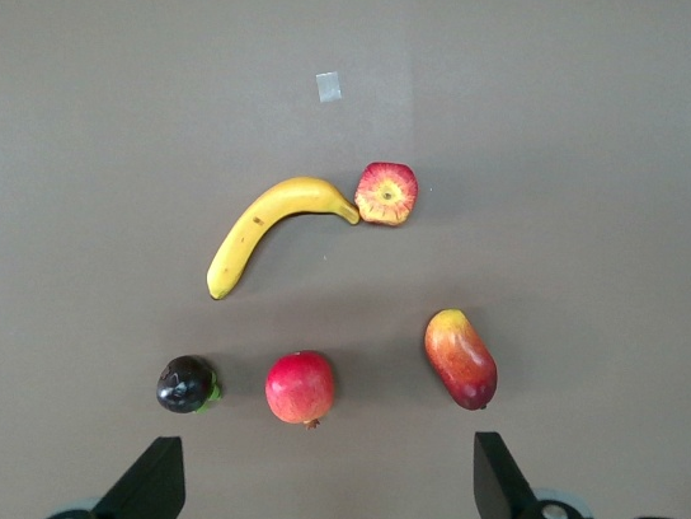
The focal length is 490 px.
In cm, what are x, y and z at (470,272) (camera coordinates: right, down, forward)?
(14.7, 1.6, 57.4)

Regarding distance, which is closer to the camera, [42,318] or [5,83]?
[5,83]

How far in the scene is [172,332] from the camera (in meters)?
0.591

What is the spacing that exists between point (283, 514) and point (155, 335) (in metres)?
0.280

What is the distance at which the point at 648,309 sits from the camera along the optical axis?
1.896 ft

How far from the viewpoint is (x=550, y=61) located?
21.07 inches

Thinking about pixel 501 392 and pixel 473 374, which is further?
pixel 501 392

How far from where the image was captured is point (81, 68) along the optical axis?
544 mm

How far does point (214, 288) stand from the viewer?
551mm

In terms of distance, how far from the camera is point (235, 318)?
0.587 metres

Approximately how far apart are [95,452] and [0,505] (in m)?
0.142

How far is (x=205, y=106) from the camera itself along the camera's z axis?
549 mm

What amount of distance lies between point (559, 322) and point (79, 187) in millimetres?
580

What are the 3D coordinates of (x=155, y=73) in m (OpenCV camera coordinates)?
(-0.208, -0.204, 0.544)

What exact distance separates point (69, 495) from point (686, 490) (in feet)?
2.592

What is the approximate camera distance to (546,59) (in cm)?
53.5

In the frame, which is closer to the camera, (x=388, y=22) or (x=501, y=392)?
(x=388, y=22)

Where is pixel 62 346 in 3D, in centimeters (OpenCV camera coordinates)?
(-33.6, 10.4, 59.5)

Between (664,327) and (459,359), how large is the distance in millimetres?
270

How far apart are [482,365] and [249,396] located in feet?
0.917

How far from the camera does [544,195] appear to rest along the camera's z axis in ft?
1.831
